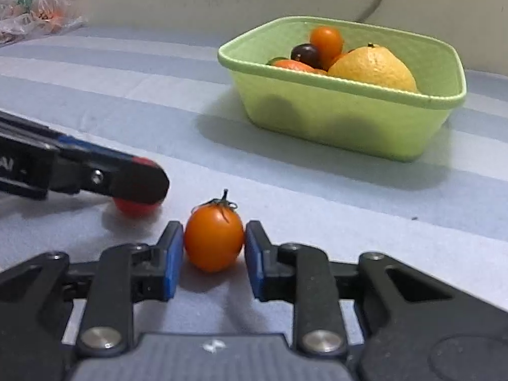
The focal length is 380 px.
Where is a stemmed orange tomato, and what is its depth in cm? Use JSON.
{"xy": [214, 239], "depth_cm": 13.6}
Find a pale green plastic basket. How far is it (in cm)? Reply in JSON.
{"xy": [346, 121], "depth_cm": 22.4}
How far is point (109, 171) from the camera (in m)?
0.15
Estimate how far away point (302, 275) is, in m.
0.08
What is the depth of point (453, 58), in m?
0.26
